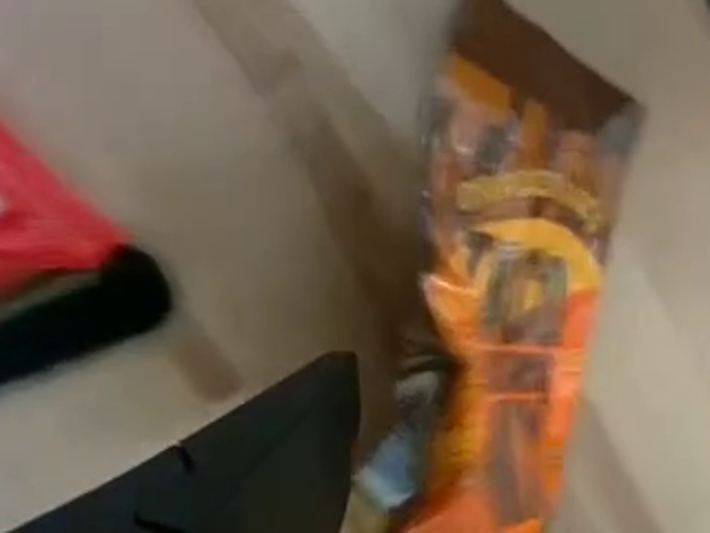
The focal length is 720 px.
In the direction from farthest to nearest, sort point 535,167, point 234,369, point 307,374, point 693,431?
point 693,431 > point 234,369 > point 535,167 > point 307,374

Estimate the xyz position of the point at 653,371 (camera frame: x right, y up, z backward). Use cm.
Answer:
(7.4, -2.6, -17.0)

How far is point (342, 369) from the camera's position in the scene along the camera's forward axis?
4.01 inches

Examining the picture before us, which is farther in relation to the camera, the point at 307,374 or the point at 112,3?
the point at 112,3

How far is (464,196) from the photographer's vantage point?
11.8 cm

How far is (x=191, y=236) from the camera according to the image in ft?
0.488

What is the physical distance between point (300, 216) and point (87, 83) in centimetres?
4.5

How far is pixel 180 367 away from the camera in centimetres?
15.0

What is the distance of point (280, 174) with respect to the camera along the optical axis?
0.494 ft

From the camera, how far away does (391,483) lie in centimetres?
12.0

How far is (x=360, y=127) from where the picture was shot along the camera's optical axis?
6.00 inches

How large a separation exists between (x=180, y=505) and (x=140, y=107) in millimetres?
97

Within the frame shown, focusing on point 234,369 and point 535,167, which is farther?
point 234,369

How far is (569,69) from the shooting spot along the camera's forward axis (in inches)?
6.22

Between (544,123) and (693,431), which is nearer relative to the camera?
(544,123)

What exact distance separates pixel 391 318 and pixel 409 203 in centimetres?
2.5

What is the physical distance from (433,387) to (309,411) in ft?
0.119

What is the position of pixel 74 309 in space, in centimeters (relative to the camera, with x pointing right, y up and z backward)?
(-5.0, -0.8, -14.2)

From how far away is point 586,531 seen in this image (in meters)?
0.171

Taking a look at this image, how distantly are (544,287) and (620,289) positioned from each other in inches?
1.52

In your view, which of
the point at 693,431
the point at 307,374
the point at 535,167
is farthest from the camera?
the point at 693,431

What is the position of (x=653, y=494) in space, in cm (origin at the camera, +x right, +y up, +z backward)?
(7.6, -5.8, -17.3)

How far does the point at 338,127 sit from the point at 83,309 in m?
0.059
